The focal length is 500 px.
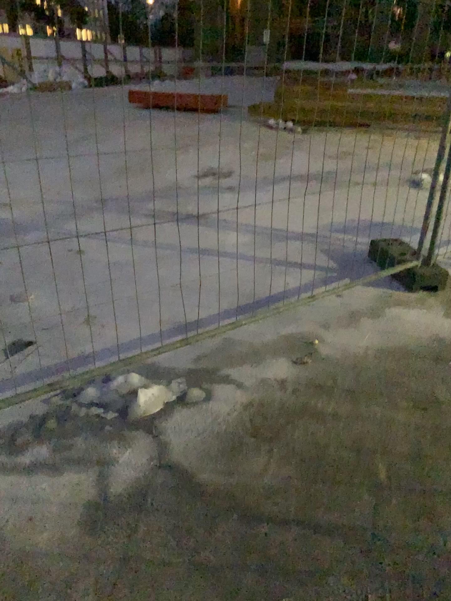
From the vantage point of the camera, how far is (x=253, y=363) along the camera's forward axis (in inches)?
94.6

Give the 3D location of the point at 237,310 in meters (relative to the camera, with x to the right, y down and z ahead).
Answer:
(0.07, 0.09, 2.86)

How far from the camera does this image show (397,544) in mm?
1543

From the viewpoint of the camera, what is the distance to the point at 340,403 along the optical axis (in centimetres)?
214

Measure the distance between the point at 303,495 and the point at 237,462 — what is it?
0.87 feet

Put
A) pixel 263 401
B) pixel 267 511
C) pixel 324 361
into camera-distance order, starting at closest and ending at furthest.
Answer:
pixel 267 511
pixel 263 401
pixel 324 361

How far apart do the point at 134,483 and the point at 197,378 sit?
65 cm

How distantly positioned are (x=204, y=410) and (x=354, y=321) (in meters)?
1.11

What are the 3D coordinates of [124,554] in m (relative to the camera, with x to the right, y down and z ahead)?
(-0.30, 0.78, 1.50)

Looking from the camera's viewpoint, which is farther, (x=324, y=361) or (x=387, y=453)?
(x=324, y=361)

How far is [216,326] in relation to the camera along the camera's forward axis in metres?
2.72

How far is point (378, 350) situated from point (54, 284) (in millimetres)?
1637

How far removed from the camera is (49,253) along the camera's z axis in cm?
246

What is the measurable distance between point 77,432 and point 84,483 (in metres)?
0.27

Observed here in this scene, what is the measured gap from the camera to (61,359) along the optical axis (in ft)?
7.77

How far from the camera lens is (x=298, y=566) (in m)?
1.48

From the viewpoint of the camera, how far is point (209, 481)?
5.74 ft

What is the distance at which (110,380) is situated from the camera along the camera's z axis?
7.41 feet

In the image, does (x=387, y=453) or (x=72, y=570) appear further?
(x=387, y=453)

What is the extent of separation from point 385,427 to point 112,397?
1144 mm

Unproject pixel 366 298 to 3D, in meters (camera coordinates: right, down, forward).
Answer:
(0.86, 0.03, 3.02)

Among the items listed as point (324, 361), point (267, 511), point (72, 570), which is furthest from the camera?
point (324, 361)
